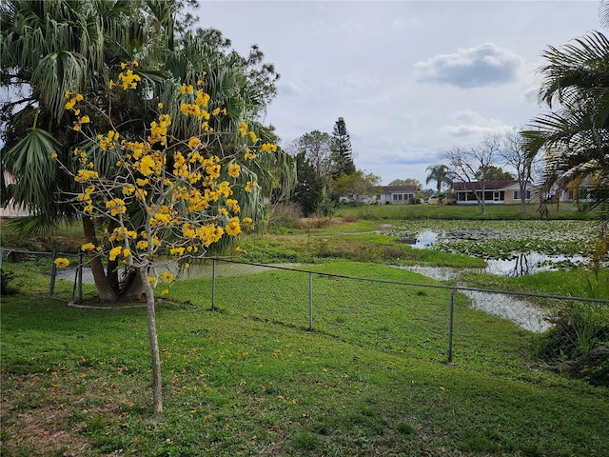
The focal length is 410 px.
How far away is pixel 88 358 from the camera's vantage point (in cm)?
495

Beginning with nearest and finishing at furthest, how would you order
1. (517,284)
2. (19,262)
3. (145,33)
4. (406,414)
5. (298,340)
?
(406,414)
(298,340)
(145,33)
(517,284)
(19,262)

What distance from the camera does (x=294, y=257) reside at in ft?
54.4

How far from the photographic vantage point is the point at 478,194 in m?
60.4

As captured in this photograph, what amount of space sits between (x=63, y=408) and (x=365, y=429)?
266cm

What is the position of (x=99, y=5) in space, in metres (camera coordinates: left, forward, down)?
(3.53, 7.07, -3.84)

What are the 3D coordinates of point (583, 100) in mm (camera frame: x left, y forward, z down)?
(-3081, 4535, -1412)

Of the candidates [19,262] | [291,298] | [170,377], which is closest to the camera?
[170,377]

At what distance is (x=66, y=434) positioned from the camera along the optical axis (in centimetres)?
323

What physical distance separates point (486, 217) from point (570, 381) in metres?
40.3

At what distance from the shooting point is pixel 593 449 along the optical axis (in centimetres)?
313

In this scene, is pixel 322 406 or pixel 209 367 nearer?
pixel 322 406

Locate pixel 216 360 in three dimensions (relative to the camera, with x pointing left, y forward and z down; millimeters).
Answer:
(1063, 4965, 1592)

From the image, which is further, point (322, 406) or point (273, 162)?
point (273, 162)

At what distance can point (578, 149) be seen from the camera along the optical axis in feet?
15.3

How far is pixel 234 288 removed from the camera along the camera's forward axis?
1050 cm

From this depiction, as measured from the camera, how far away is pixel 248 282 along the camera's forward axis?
1145cm

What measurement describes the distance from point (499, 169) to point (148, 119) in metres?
70.0

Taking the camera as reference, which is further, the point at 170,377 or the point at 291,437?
the point at 170,377

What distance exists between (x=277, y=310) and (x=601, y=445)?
5849mm

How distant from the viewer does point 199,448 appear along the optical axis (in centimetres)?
303

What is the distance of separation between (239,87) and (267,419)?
6.26 meters

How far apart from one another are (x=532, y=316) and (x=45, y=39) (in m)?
10.0
